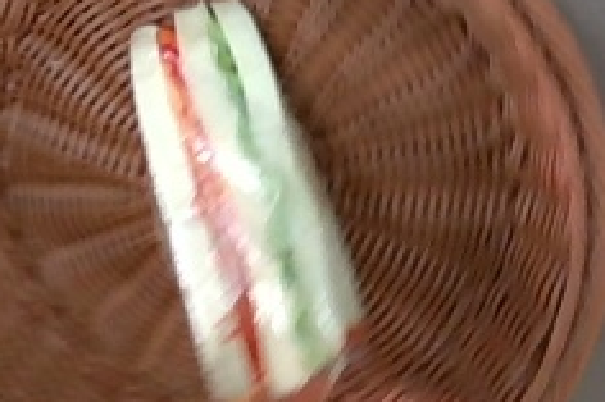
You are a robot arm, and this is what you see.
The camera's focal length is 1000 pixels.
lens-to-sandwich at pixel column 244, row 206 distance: 13.2 in
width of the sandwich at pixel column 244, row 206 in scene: 2.2 in
